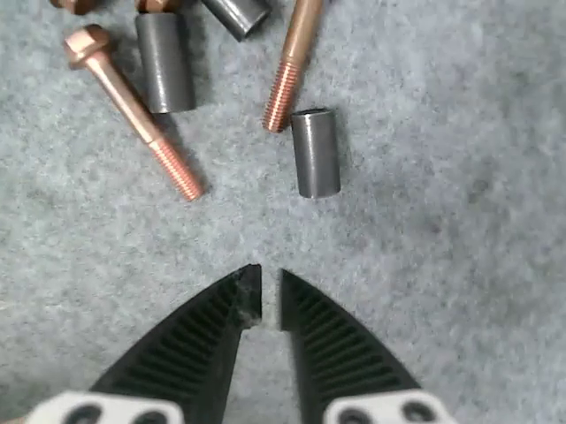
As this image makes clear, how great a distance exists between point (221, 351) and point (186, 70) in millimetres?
104

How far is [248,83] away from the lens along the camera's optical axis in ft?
0.538

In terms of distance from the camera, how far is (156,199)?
0.578 ft

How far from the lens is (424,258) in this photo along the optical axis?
19.3 cm

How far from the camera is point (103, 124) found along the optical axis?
16.5cm

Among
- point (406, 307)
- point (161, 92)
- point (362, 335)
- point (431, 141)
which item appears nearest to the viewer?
point (362, 335)

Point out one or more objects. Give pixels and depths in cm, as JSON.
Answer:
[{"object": "smooth dark sleeve", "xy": [316, 153], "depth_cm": 15.9}]

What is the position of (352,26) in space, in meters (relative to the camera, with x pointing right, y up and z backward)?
(0.024, 0.074, -0.160)

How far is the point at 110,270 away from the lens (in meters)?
0.185

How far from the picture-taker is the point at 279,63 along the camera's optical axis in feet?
0.517

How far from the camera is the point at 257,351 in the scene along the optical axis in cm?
20.4

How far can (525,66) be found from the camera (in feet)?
0.553

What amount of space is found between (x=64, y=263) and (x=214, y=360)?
12.6 cm

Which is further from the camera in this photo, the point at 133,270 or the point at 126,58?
the point at 133,270

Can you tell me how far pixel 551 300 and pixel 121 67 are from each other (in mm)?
230

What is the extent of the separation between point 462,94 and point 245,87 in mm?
92

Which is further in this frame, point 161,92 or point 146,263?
point 146,263

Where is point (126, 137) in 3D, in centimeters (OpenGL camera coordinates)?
(-6.9, 3.1, -16.7)
